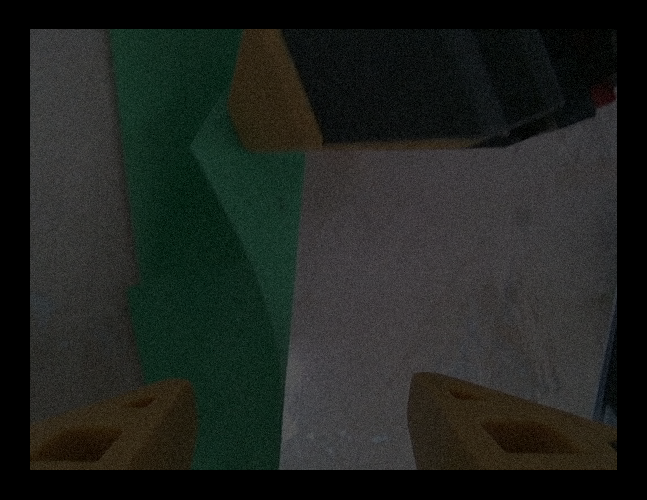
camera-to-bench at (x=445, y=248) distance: 22.7 centimetres
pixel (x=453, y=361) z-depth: 21.3 centimetres
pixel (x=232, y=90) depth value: 11.4 centimetres
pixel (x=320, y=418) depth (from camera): 15.8 centimetres
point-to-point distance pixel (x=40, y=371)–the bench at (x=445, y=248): 18.2 centimetres
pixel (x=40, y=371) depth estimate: 10.5 centimetres
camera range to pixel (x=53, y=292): 11.0 centimetres
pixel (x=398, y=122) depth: 8.6 centimetres
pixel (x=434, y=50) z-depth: 8.1 centimetres
